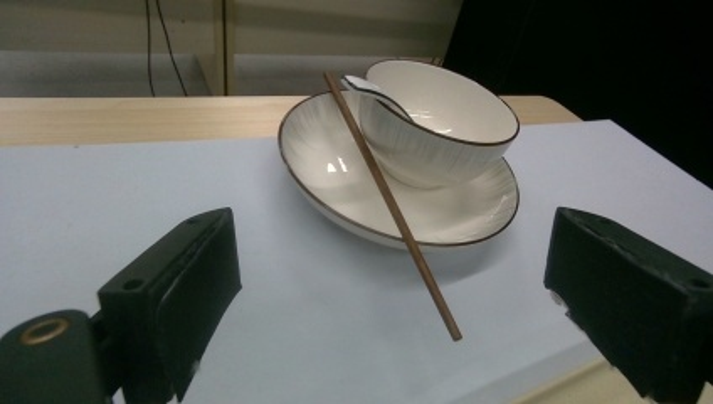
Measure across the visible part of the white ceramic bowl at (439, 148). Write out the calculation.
Physical span: about 9.5 cm
Edge pixels: (363, 105), (504, 152)
Span in pixels = sqrt((504 - 363)^2 + (152 - 105)^2) = 149 px
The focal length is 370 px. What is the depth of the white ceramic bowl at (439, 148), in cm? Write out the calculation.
Distance = focal length * physical span / span in pixels = 370 * 9.5 / 149 = 23.6 cm
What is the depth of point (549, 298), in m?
0.24
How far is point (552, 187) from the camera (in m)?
0.34
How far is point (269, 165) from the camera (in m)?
0.28
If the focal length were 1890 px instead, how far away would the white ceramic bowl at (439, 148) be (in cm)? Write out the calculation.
Distance = focal length * physical span / span in pixels = 1890 * 9.5 / 149 = 120.5 cm
